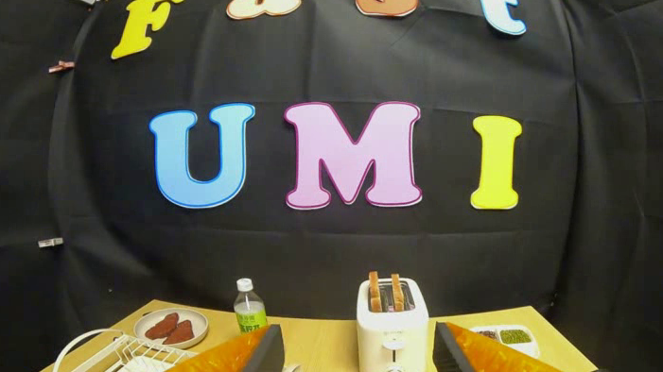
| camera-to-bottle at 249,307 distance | 51.7 cm. |
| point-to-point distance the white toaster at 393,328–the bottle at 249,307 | 26.8 cm. |
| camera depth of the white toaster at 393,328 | 41.4 cm. |
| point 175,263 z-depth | 81.0 cm. |
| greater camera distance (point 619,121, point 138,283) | Point 138,283. |
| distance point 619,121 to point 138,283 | 161.2 cm. |
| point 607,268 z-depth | 60.5 cm. |
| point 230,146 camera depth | 78.6 cm. |
